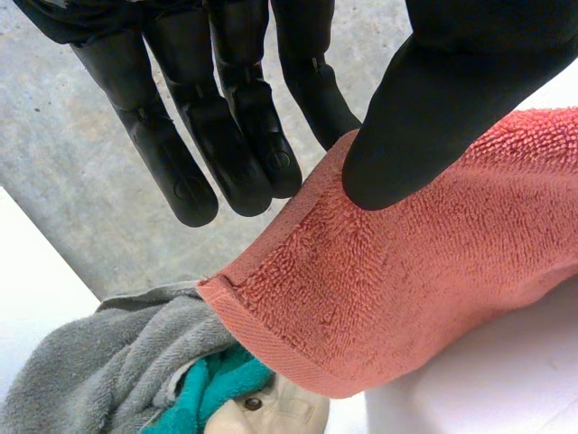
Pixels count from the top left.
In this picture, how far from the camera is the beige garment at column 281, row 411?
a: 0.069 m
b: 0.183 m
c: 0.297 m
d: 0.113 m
c
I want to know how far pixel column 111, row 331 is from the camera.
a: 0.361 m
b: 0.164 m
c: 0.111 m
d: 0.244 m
a
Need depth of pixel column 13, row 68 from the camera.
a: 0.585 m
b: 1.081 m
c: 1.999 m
a
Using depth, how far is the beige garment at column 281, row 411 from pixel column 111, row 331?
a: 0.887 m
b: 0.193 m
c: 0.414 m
b
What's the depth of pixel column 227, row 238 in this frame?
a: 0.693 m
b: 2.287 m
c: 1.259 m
a
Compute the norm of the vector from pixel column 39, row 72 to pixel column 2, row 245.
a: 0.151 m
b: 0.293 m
b
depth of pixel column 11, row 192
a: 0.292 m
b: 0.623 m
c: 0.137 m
b
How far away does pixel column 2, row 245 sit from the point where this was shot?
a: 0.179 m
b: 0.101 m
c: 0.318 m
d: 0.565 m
d
